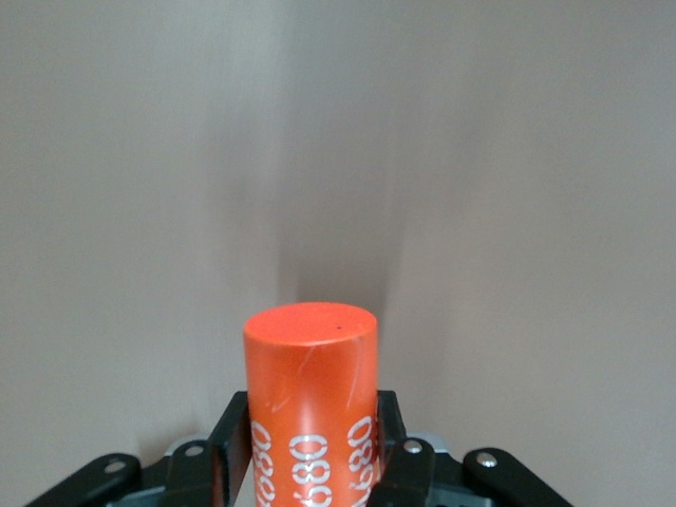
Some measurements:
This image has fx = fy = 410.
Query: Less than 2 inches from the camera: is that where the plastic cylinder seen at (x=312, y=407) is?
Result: No.
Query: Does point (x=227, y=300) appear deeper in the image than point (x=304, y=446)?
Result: Yes.
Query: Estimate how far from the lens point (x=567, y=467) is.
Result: ~9.8 inches.
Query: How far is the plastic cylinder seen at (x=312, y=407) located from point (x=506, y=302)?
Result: ~5.9 inches.
